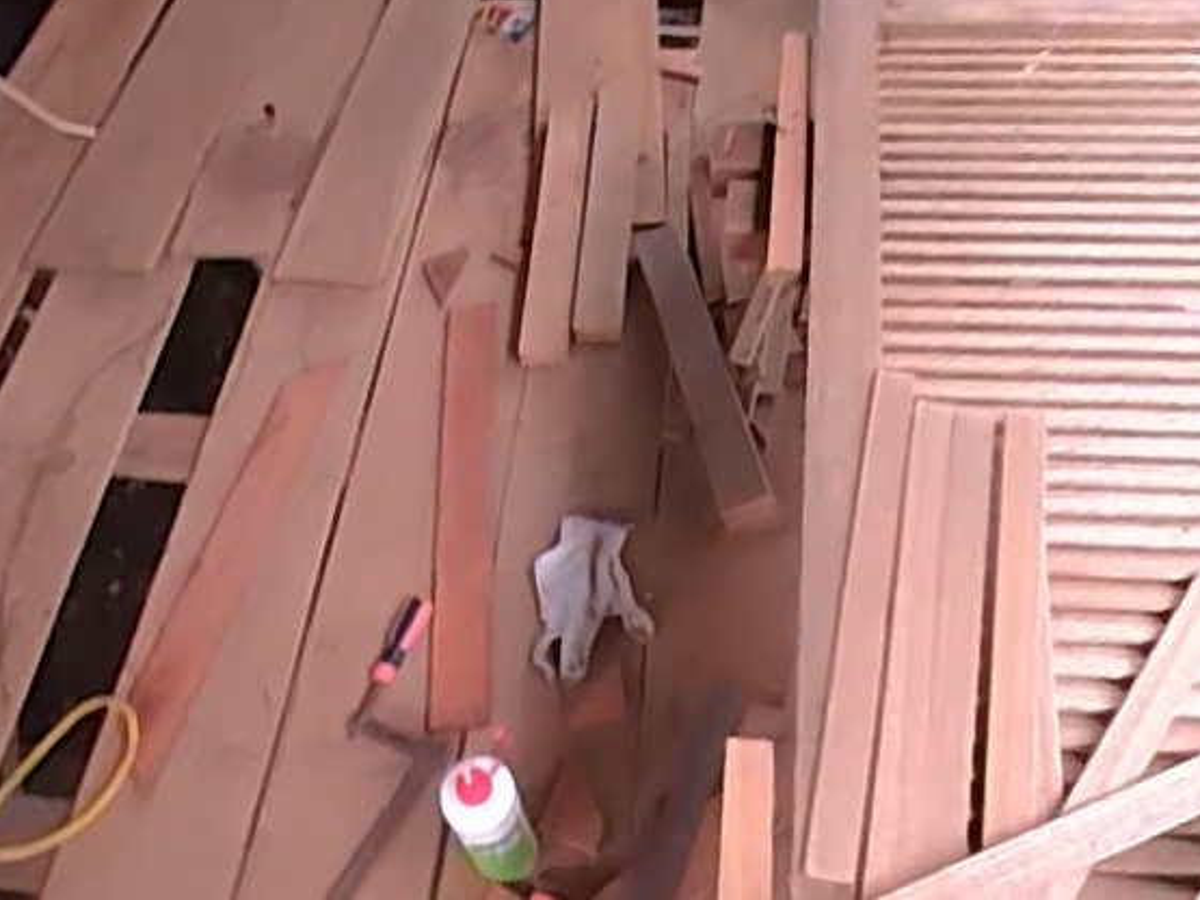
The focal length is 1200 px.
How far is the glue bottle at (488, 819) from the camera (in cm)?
113.8
